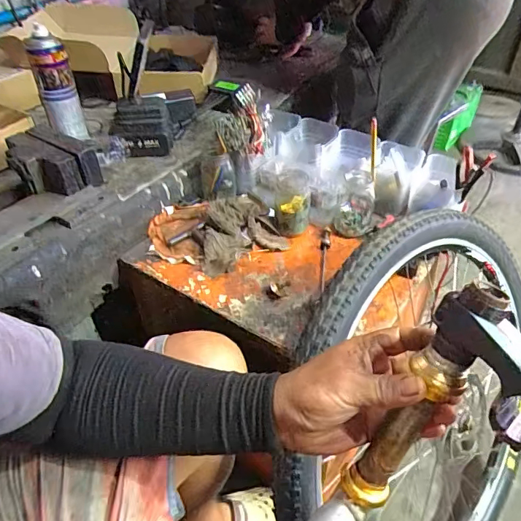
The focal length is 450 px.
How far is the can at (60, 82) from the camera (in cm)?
81.8
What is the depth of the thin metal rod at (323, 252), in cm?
75.3
